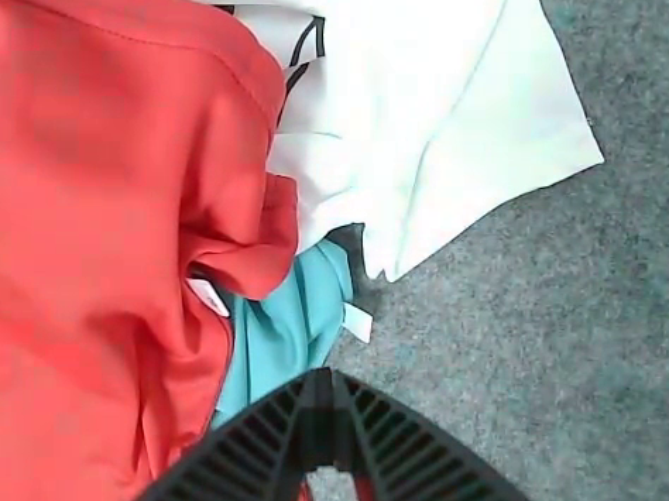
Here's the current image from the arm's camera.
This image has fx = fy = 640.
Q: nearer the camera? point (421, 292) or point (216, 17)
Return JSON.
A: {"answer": "point (216, 17)"}
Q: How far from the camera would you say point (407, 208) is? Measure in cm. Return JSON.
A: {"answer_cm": 23.5}
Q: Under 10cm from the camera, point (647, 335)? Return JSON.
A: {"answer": false}
